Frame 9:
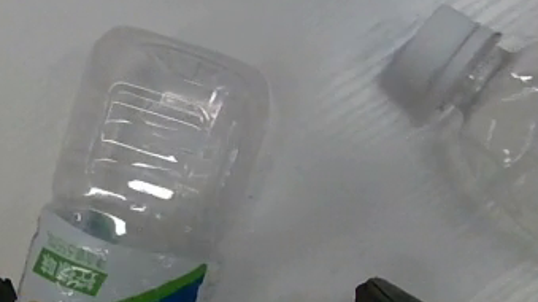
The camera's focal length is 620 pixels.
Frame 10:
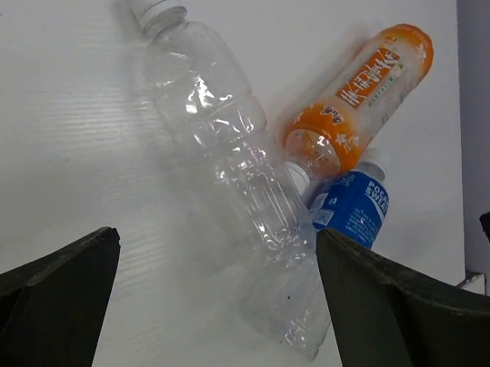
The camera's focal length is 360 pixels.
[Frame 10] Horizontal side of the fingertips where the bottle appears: right
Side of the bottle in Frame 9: left.
